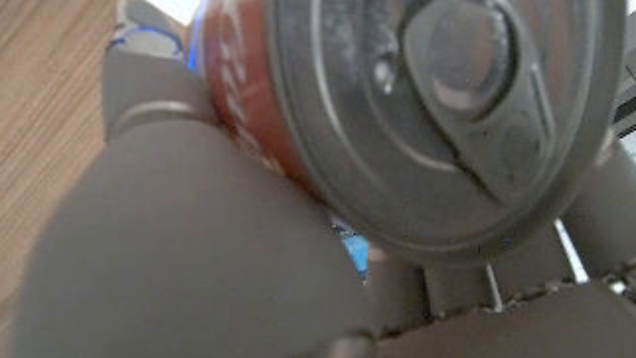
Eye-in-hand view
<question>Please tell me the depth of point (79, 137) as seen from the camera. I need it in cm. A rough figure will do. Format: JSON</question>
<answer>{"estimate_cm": 35}</answer>
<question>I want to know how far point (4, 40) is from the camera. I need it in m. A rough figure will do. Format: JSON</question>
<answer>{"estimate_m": 0.26}</answer>
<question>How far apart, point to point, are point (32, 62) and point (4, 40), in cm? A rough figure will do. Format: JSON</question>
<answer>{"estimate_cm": 2}</answer>
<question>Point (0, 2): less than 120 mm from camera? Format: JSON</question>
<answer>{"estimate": false}</answer>
